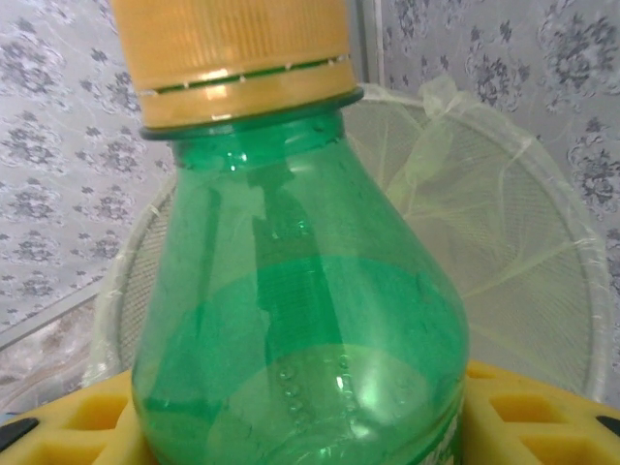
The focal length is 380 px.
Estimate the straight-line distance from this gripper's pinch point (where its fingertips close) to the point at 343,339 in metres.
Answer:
0.039

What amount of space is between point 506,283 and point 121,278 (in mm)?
258

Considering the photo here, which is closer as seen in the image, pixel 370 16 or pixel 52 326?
pixel 370 16

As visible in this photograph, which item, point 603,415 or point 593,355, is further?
point 593,355

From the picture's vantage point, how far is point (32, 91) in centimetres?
34.5

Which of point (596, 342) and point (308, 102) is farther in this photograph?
point (596, 342)

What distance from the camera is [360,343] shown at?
0.059 meters

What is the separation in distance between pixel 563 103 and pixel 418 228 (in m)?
0.144

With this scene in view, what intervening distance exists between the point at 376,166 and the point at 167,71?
25.1cm

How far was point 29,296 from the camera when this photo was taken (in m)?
0.555

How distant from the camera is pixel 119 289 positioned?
0.222 m

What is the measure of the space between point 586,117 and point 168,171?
444 mm

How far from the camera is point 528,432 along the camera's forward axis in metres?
0.058

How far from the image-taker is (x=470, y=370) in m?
0.081

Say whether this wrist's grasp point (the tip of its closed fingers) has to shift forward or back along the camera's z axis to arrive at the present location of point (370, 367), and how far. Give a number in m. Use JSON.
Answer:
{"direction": "back", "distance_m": 0.035}

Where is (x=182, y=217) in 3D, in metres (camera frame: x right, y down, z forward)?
(-0.023, -0.003, 0.067)

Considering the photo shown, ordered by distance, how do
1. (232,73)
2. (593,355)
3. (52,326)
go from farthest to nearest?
(52,326) > (593,355) > (232,73)

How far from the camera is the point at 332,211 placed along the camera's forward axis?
6.5 cm

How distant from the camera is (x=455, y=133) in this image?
8.93 inches

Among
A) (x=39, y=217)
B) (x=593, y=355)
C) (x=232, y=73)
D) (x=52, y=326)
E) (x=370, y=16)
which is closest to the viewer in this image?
(x=232, y=73)

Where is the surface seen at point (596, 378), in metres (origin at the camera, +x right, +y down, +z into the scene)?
(0.124, 0.063, 0.163)

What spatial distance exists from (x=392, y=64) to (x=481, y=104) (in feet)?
0.846

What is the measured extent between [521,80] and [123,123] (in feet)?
1.266

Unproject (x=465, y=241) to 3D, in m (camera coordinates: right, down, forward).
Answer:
(0.127, 0.007, 0.311)

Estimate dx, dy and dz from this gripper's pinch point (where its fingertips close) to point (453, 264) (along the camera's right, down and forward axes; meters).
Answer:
(0.131, -0.006, 0.257)

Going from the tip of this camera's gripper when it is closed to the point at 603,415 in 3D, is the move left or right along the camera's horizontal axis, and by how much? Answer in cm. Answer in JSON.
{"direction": "right", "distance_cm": 4.7}

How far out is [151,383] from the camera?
0.202 ft
